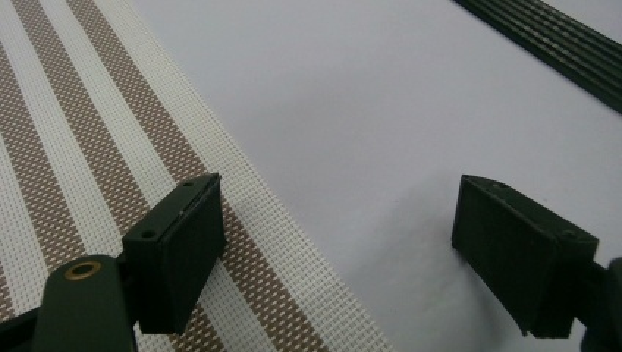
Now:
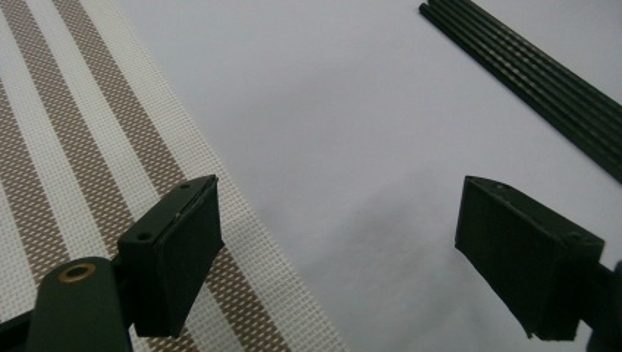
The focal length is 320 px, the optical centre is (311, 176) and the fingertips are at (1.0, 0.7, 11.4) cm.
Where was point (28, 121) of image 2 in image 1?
[44, 119]
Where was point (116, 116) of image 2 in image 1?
[134, 112]
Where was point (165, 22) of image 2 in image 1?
[180, 18]
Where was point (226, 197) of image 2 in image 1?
[252, 191]
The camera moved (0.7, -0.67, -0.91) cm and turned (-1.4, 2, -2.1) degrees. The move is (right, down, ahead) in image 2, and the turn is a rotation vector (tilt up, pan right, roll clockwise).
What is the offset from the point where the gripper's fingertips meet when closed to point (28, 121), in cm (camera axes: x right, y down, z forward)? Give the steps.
Same point in image 1: (44, 119)
Lens distortion: small
With the camera's turn undone = (44, 119) rotated by (1.4, -2, 2.1) degrees = (26, 99)
Parallax in y = 99 − 121 = -22 px
Pixels from centre = 99 − 176 = -77 px
Depth = (focal length × move down − pixels from centre × move ahead) ÷ parallax = (320 × (-0.67) − (-77) × (-0.91)) ÷ (-22) = (-214.4 − 70.07) ÷ (-22) = -284.47 ÷ (-22) = 12.9 cm
Right of the camera = (x − centre x) × depth ÷ focal length = (28 − 311) × 12.9 ÷ 320 = -11.4 cm
Down from the camera = (y − centre y) × depth ÷ focal length = (121 − 176) × 12.9 ÷ 320 = -2.2 cm
Offset = (right, down, depth) − fingertips = (-11.4, -2.2, 12.9) − (1.0, 0.7, 11.4) = (-12.4, -2.9, 1.5) cm
Between the fingers? no
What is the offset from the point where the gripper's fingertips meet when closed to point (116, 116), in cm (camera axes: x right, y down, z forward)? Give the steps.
Same point in image 1: (134, 112)
Lens distortion: small
With the camera's turn undone = (134, 112) rotated by (1.4, -2, 2.1) degrees = (121, 96)
Parallax in y = 96 − 116 = -20 px
Pixels from centre = 96 − 176 = -80 px
Depth = (focal length × move down − pixels from centre × move ahead) ÷ parallax = (320 × (-0.67) − (-80) × (-0.91)) ÷ (-20) = (-214.4 − 72.8) ÷ (-20) = -287.2 ÷ (-20) = 14.4 cm
Right of the camera = (x − centre x) × depth ÷ focal length = (116 − 311) × 14.4 ÷ 320 = -8.8 cm
Down from the camera = (y − centre y) × depth ÷ focal length = (116 − 176) × 14.4 ÷ 320 = -2.7 cm
Offset = (right, down, depth) − fingertips = (-8.8, -2.7, 14.4) − (1.0, 0.7, 11.4) = (-9.8, -3.4, 3.0) cm
Between the fingers? no
